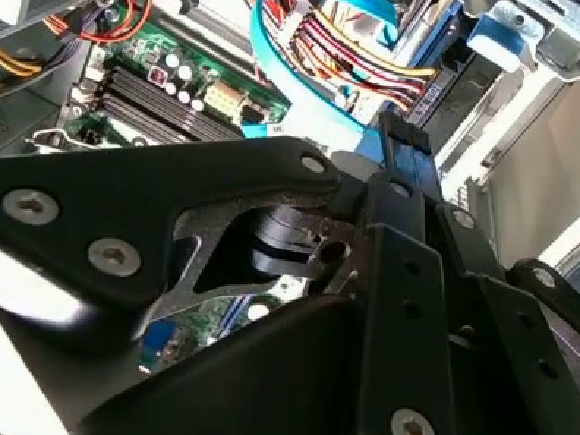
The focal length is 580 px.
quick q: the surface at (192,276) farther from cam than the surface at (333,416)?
Yep.
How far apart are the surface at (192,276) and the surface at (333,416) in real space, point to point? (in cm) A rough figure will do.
It's about 4 cm.
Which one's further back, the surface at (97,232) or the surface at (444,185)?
The more distant is the surface at (444,185).
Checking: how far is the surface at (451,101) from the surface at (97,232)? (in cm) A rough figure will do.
Estimated: 14 cm.
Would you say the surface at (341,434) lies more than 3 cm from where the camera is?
Yep.
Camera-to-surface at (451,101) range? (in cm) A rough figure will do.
It's about 18 cm away.
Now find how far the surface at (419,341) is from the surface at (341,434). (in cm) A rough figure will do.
I'd say 2 cm.
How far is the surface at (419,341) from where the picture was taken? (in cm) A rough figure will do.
I'd say 8 cm.
